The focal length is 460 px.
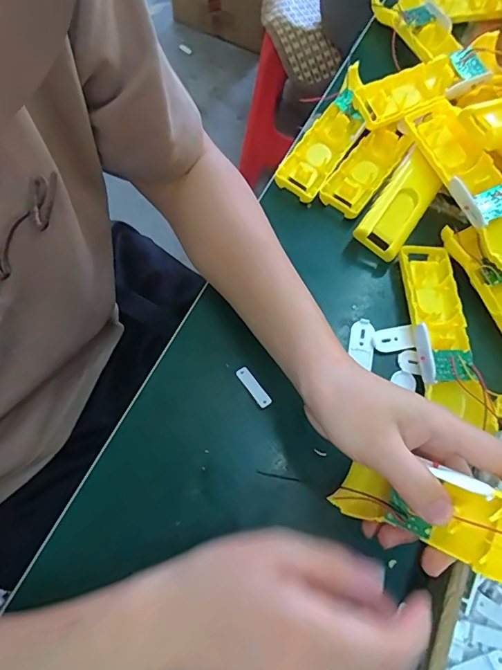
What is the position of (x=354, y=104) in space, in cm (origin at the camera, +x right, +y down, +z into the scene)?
(10.0, -22.3, 44.3)

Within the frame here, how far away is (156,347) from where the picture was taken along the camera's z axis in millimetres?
466

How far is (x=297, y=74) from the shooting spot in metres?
0.977

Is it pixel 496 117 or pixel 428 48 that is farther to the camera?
pixel 428 48

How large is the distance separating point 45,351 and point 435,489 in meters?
0.287

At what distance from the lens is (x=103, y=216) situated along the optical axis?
36.3cm

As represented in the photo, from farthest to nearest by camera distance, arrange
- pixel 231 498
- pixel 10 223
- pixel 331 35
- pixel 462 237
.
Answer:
pixel 331 35
pixel 462 237
pixel 231 498
pixel 10 223

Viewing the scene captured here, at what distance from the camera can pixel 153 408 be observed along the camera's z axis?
0.360 meters

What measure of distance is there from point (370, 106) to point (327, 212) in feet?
0.350

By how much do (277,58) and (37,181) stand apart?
891 mm

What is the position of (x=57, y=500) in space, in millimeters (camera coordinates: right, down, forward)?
(-184, 157, 434)

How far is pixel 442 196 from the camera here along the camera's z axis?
43.9cm

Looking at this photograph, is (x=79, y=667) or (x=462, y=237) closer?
(x=79, y=667)

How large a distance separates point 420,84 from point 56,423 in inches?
18.63

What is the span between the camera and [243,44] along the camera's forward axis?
1.433 meters

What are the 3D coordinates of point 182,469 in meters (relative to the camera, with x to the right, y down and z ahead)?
(-0.052, 0.102, 0.345)

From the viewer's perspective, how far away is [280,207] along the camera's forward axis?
436mm

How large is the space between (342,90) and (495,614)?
0.447 meters

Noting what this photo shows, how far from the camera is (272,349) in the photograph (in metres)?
0.317

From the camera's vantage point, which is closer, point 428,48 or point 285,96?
point 428,48

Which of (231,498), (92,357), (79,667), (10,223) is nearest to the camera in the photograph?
(79,667)

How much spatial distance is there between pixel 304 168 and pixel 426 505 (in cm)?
31.1

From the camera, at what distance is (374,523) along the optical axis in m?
0.268
